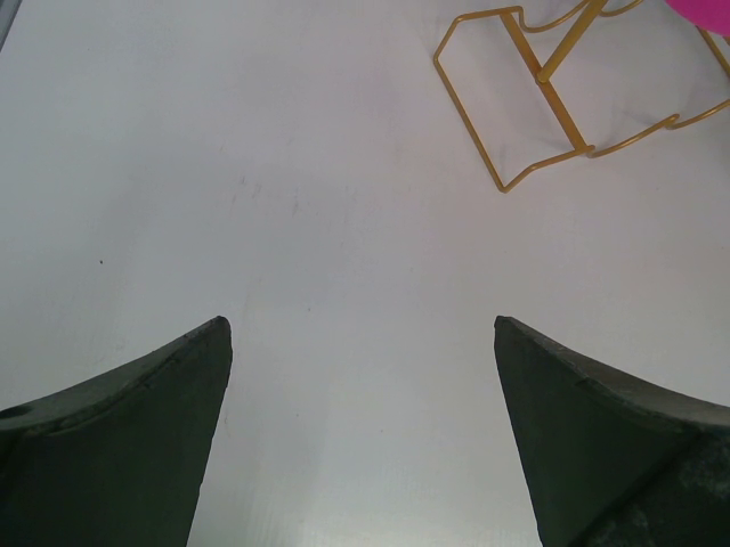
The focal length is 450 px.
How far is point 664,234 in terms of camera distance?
418 millimetres

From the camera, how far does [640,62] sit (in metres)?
0.47

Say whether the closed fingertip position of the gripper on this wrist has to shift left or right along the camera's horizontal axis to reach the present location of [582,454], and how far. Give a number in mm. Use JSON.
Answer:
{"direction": "right", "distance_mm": 46}

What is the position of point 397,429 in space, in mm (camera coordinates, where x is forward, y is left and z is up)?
(326, -21, -114)

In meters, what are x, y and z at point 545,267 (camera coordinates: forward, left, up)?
(0.384, -0.154, 0.006)

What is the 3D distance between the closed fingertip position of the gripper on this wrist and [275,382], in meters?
0.19

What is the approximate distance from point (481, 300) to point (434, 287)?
42mm

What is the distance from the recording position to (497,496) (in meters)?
0.33

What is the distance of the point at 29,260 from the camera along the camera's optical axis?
1.021ft

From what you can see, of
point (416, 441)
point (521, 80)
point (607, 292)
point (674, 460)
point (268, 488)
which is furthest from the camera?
point (521, 80)

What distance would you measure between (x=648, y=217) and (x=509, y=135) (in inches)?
6.11

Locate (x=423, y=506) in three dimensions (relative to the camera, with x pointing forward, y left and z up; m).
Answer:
(0.314, -0.039, -0.166)

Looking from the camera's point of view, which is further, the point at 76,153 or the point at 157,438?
the point at 76,153

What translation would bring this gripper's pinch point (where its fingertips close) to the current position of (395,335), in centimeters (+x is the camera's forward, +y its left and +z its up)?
(19.5, -2.3, -2.9)

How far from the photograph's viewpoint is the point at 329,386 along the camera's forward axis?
32.5cm

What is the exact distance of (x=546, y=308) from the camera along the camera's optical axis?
0.37m

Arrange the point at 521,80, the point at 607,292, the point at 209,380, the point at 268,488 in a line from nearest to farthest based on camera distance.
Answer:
the point at 209,380, the point at 268,488, the point at 607,292, the point at 521,80

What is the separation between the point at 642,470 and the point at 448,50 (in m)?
0.44

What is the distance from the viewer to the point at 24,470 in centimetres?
6.0

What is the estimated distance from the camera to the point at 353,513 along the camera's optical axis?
12.01 inches

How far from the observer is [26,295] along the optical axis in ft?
1.00

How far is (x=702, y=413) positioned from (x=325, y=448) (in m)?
0.28

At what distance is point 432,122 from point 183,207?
0.750ft

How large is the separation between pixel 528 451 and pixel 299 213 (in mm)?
275

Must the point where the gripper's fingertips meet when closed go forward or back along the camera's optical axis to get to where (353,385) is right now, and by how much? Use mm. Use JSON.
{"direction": "forward", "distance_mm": 179}

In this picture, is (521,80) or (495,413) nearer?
(495,413)

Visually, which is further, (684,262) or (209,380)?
(684,262)
